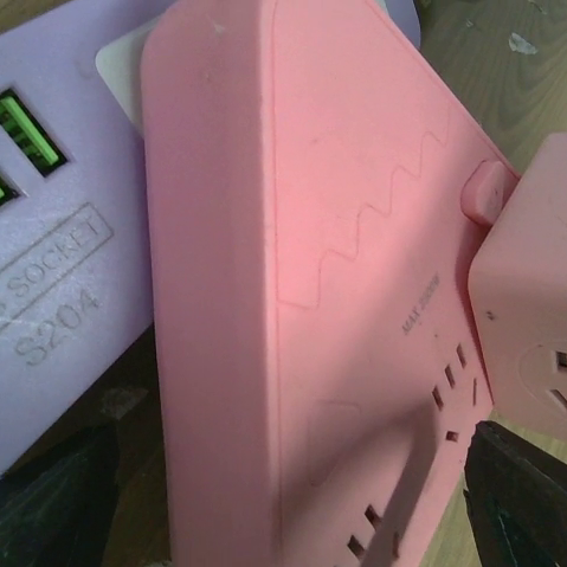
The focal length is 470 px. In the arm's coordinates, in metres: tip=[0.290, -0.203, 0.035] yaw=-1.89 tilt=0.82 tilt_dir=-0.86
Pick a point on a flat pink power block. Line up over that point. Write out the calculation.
Flat pink power block: at (313, 271)
Going straight down, the gripper lands at: (290, 454)
Error right in the image ~ -0.014 m (measured parallel to the ground, though from here the point appears right of the landing spot)
Error up in the image ~ 0.029 m
Image right, in the arm's axes = (cos(yaw), sin(yaw)) = (cos(-1.89), sin(-1.89)) = (-0.314, -0.949)
Image up, in the arm's axes = (-sin(yaw), cos(yaw)) = (0.949, -0.314)
Move = error right * image right + error up * image up = -0.014 * (-0.314, -0.949) + 0.029 * (0.949, -0.314) = (0.032, 0.004) m
Target = tip + move = (0.290, -0.203) + (0.032, 0.004) = (0.322, -0.199) m
Distance to move = sqrt(0.032**2 + 0.004**2) = 0.032 m
Lined up already (within 0.02 m)? 0.032 >= 0.02, so no
